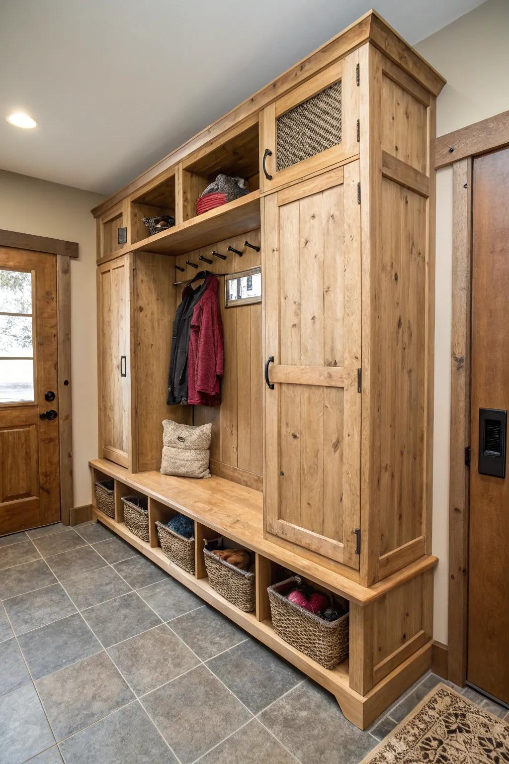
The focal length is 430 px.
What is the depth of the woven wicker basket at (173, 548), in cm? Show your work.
Edges: (178, 515), (193, 575)
Physical size ≈ 37.9 cm
Size in pixels = √((193 - 178)² + (575 - 515)²) = 62 px
Depth = focal length · physical size / size in pixels = 430 · 37.9 / 62 = 262.9 cm
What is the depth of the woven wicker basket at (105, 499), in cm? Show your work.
Edges: (110, 479), (111, 518)
Physical size ≈ 32.4 cm
Size in pixels = √((111 - 110)² + (518 - 479)²) = 39 px
Depth = focal length · physical size / size in pixels = 430 · 32.4 / 39 = 357.2 cm
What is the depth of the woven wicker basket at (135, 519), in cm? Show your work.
Edges: (138, 496), (141, 540)
Physical size ≈ 32.2 cm
Size in pixels = √((141 - 138)² + (540 - 496)²) = 44 px
Depth = focal length · physical size / size in pixels = 430 · 32.2 / 44 = 314.7 cm
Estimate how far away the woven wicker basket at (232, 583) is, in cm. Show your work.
Edges: (205, 544), (253, 612)
Physical size ≈ 42.9 cm
Size in pixels = √((253 - 205)² + (612 - 544)²) = 83 px
Depth = focal length · physical size / size in pixels = 430 · 42.9 / 83 = 222.3 cm
